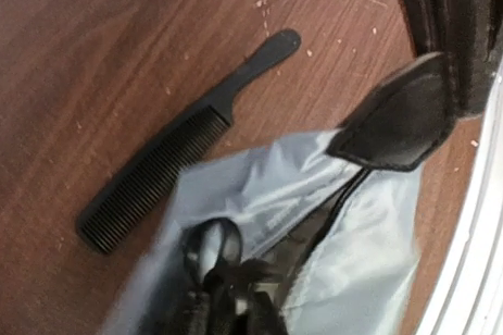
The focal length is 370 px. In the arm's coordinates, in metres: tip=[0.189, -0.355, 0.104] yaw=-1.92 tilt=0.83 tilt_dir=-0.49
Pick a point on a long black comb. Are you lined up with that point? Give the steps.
Long black comb: pixel (146, 178)
Spot straight below the gripper: (226, 309)
Error right in the picture ~ -0.030 m
Error up in the picture ~ 0.057 m
Picture right, in the arm's axes = (cos(yaw), sin(yaw)) = (cos(-1.92), sin(-1.92)) = (-0.342, -0.940)
Picture up, in the arm's axes = (-sin(yaw), cos(yaw)) = (0.940, -0.342)
Move = error right * picture right + error up * picture up = -0.030 * (-0.342, -0.940) + 0.057 * (0.940, -0.342) = (0.064, 0.009) m
Target = tip + move = (0.189, -0.355) + (0.064, 0.009) = (0.253, -0.346) m
Distance to move = sqrt(0.064**2 + 0.009**2) = 0.065 m
Lined up (within 0.02 m)? 0.065 >= 0.02, so no
